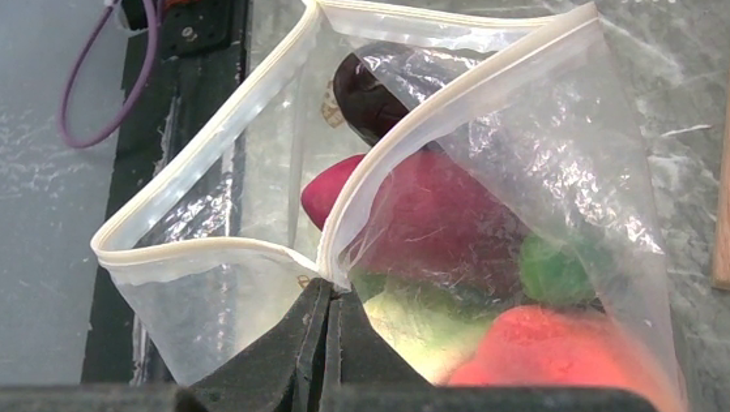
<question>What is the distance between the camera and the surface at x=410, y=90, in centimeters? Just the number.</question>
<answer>20.9</answer>
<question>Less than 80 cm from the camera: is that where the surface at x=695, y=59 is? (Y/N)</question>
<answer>Y.</answer>
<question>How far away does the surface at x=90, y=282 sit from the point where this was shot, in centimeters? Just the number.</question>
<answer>44.1</answer>
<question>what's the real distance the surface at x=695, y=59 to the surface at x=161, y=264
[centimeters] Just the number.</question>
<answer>35.9</answer>
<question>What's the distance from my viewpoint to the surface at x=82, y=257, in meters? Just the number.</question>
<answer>0.454</answer>
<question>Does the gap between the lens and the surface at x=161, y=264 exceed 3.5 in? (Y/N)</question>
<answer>Y.</answer>
